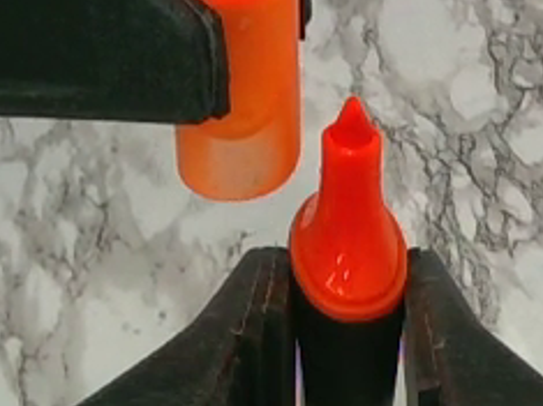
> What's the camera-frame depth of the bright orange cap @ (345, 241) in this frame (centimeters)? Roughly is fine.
The depth is 12 centimeters.
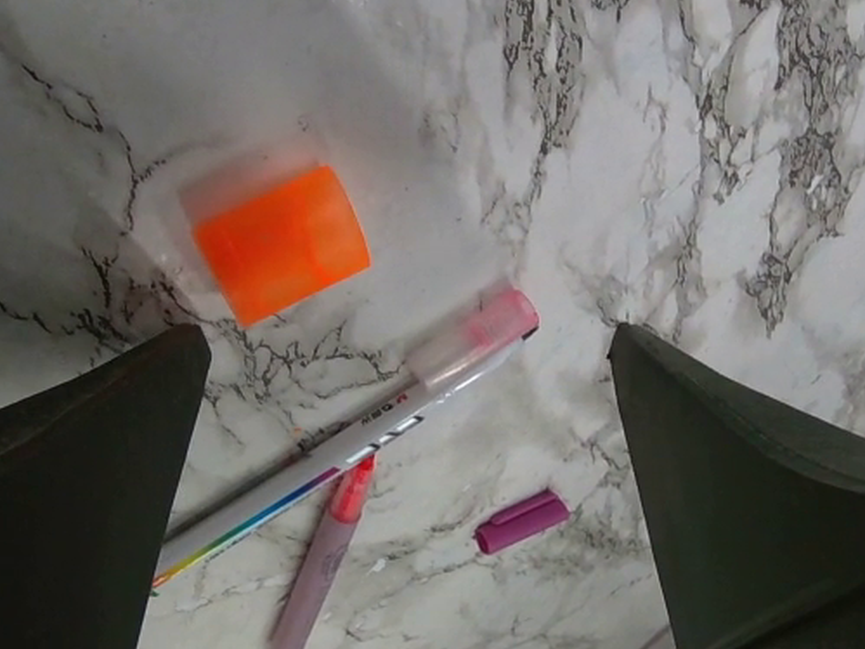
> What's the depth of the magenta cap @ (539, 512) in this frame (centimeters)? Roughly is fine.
The depth is 28 centimeters.
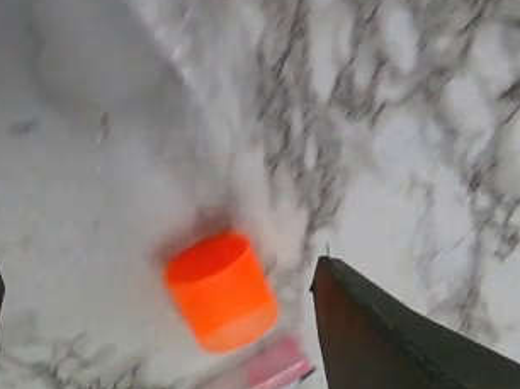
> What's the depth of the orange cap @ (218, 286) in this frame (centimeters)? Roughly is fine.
The depth is 19 centimeters.
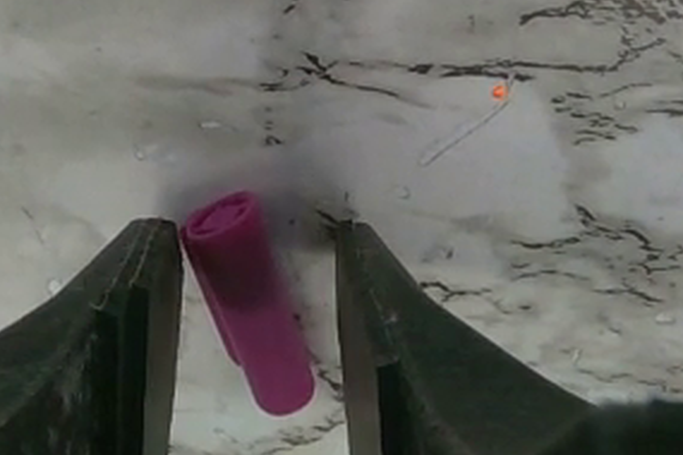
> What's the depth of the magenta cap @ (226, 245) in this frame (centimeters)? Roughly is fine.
The depth is 15 centimeters.
